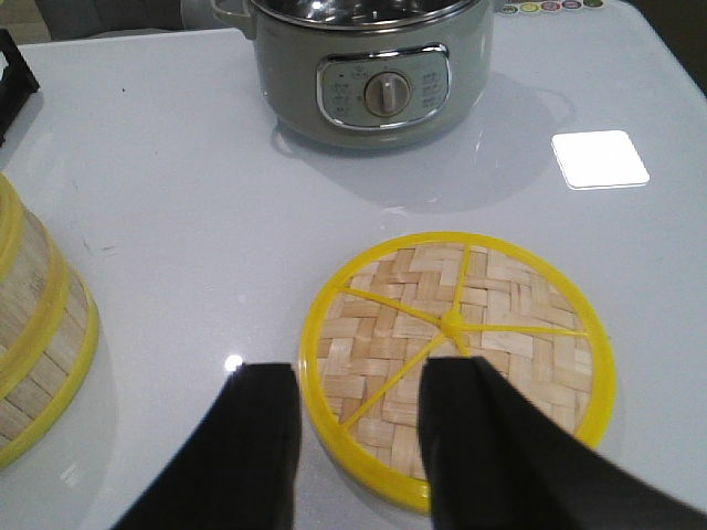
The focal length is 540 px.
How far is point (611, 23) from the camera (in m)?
0.701
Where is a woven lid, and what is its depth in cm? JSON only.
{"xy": [421, 297], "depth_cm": 40.1}
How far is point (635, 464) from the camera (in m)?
0.350
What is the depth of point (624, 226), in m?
0.480
